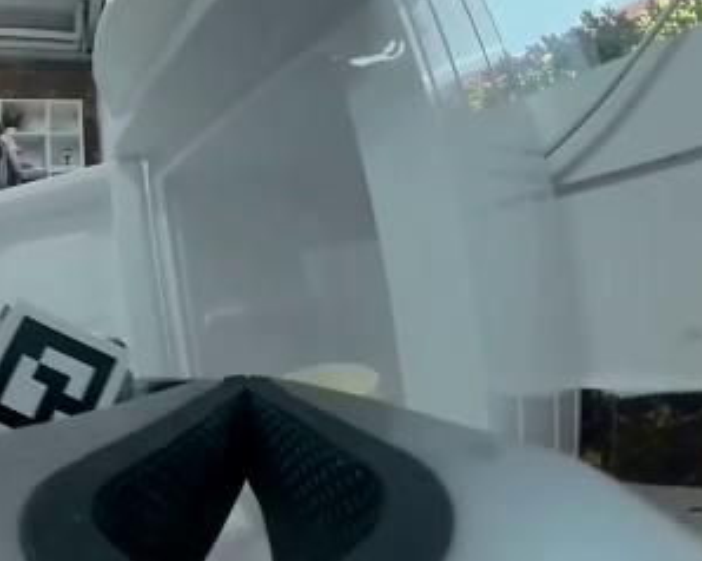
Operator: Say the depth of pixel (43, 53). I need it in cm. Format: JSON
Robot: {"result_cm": 209.0}
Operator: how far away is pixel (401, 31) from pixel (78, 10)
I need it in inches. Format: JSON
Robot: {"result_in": 155.5}
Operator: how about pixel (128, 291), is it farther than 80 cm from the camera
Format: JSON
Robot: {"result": false}
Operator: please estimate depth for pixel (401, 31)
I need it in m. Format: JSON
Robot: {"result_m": 0.133}
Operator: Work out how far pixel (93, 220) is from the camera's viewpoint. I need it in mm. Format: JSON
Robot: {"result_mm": 317}
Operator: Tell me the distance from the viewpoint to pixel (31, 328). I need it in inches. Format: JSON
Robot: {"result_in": 4.8}
